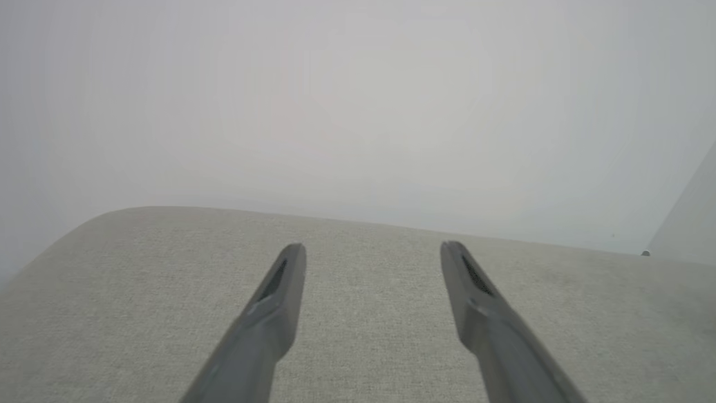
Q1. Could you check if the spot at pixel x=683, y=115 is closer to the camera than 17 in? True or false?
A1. False.

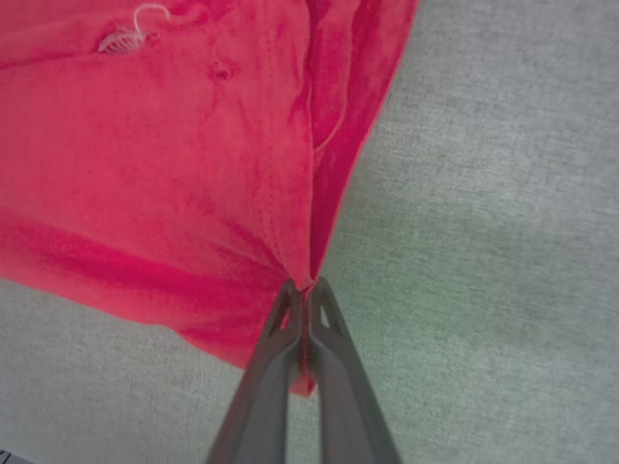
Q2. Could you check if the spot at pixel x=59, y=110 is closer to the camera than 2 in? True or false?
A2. False.

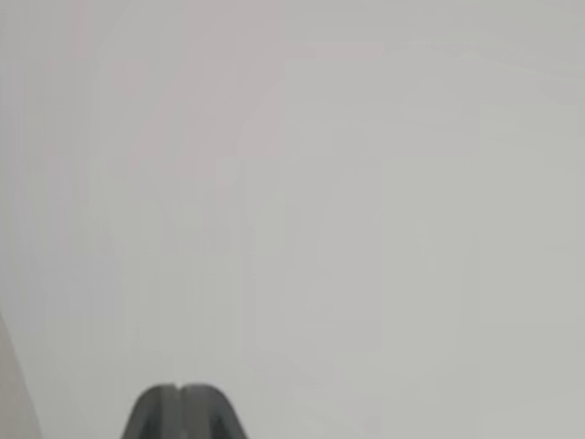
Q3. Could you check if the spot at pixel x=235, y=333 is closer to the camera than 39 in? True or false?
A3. True.

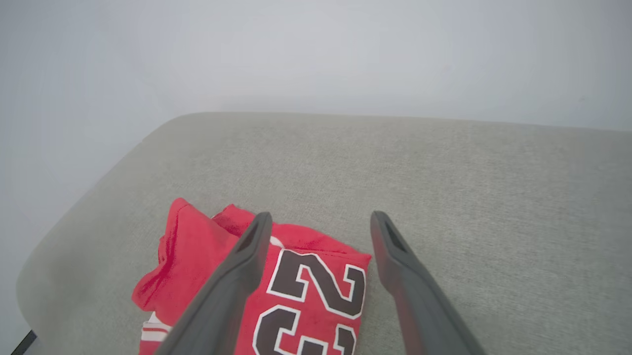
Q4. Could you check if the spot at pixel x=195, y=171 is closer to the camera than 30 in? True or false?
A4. True.

